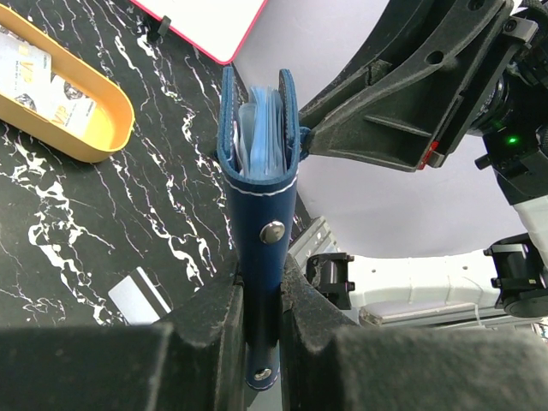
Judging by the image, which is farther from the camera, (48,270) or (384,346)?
(48,270)

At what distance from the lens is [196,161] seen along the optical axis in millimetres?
589

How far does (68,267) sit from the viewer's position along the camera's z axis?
1.233ft

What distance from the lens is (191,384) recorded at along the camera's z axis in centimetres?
4.2

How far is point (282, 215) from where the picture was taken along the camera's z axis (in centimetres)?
9.3

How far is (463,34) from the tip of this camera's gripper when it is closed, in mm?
151

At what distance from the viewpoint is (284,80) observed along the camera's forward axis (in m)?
0.111

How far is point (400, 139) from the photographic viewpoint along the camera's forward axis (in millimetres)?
221

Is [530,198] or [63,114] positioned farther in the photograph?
[63,114]

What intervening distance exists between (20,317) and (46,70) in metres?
0.261

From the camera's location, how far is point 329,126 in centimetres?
18.6

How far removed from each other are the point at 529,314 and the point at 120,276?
51.3 centimetres

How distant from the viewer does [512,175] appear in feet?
0.975

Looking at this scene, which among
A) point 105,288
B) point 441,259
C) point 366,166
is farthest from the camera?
point 366,166

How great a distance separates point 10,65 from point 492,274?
2.012 feet

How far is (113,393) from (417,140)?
222mm

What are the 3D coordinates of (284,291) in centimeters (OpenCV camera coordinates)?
(0.3, 2.3, 9.8)

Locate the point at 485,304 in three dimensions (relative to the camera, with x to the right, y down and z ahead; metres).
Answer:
(0.283, 0.133, 0.495)

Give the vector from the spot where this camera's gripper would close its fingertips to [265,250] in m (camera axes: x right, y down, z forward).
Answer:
(0.002, -0.007, -0.051)

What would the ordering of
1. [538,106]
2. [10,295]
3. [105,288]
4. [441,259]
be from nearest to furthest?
[538,106], [10,295], [105,288], [441,259]

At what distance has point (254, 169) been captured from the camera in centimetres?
8.9

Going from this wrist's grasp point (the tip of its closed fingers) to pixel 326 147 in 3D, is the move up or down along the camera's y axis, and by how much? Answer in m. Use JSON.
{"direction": "up", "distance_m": 0.049}

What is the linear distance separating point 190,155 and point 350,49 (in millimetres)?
376

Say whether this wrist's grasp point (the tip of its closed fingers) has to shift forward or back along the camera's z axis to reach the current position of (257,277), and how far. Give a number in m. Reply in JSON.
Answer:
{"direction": "back", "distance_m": 0.045}

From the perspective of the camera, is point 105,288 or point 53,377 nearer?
point 53,377

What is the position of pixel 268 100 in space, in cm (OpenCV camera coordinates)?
(-0.2, -3.0, 10.7)

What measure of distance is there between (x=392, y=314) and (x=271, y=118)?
78.0cm
